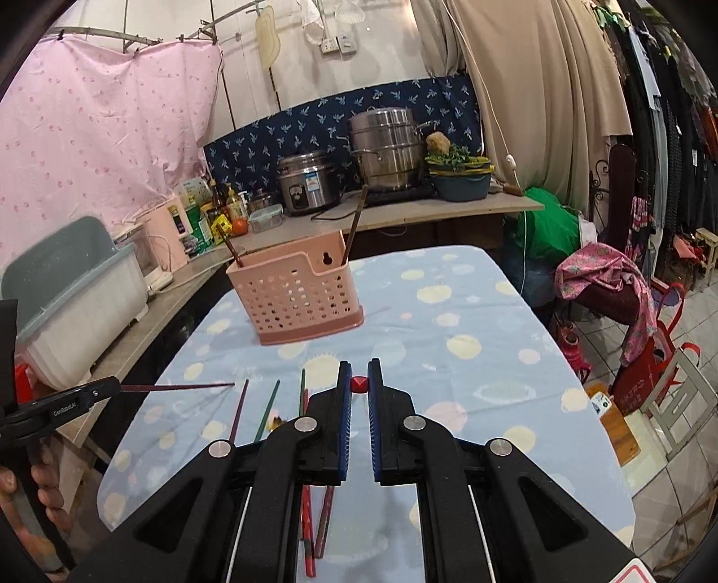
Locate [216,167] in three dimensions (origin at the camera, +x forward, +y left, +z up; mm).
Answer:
(1268, 803, 743)

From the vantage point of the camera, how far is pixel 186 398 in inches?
14.76

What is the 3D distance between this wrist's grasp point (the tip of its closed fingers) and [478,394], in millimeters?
213

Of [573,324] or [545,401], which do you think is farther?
[573,324]

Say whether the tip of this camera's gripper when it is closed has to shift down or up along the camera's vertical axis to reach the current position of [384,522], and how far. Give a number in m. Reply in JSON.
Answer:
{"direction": "down", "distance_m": 0.159}

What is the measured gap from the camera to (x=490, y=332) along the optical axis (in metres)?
0.362

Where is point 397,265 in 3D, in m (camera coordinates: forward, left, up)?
(0.607, -0.081, 0.080)

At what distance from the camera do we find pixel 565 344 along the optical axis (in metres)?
0.751

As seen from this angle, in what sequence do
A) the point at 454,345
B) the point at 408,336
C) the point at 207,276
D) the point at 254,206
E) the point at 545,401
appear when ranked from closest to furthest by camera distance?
the point at 545,401
the point at 454,345
the point at 408,336
the point at 207,276
the point at 254,206

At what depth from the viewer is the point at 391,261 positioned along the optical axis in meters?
0.635

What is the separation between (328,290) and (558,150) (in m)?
1.342

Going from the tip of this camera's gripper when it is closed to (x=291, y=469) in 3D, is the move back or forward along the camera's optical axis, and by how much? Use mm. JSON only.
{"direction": "back", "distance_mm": 75}

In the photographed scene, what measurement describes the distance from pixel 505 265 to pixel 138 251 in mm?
1424

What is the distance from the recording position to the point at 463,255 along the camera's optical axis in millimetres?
588

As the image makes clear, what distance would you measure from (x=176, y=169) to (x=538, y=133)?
5.740 ft

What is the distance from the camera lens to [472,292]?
0.457 metres

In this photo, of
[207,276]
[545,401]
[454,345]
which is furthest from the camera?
[207,276]

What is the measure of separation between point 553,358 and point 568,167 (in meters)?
1.260

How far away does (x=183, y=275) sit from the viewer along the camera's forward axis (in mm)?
752

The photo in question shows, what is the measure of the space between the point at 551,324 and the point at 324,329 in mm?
1196

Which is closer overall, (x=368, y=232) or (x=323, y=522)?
(x=323, y=522)

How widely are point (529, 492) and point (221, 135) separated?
176.3 cm

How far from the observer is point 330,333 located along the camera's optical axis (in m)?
0.443

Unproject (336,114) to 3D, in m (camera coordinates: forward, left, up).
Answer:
(1.113, 0.118, 0.899)

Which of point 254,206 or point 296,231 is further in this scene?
point 254,206

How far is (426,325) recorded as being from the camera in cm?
40.8

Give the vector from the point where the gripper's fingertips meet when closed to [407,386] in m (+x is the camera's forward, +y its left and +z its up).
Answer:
(0.191, -0.054, -0.065)
